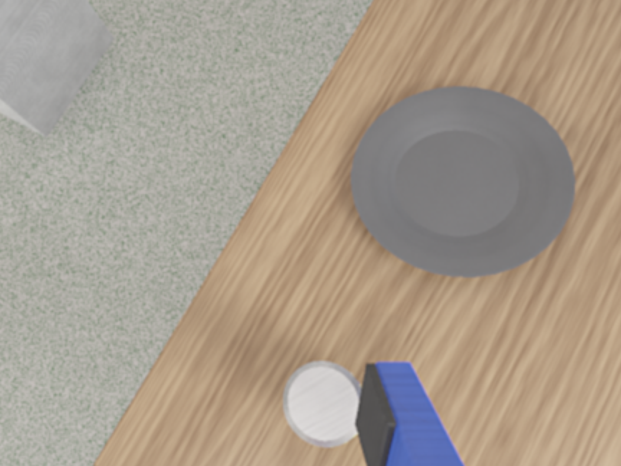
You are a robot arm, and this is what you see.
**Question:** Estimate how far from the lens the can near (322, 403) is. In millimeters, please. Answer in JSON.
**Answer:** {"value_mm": 389}

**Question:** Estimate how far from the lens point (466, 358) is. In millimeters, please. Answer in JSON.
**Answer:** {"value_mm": 519}

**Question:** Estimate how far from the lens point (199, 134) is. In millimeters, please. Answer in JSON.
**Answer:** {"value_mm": 1565}

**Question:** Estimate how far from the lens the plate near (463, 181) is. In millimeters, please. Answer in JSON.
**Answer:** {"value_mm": 558}

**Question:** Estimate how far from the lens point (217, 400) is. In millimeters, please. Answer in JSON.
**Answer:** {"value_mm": 527}

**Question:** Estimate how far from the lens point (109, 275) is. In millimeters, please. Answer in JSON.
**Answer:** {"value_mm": 1472}

